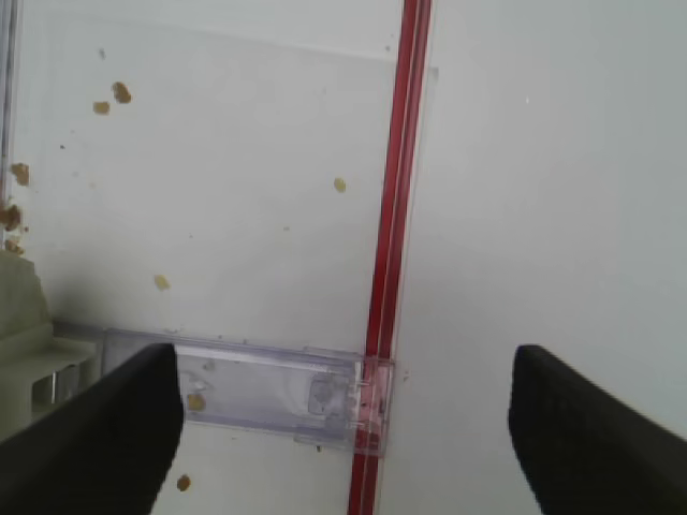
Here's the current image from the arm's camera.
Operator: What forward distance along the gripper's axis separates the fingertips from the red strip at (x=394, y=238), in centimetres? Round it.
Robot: 9
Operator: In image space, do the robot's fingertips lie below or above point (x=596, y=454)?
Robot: above
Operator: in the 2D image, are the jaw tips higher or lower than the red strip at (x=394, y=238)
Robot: lower
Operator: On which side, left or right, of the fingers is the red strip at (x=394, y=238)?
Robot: right
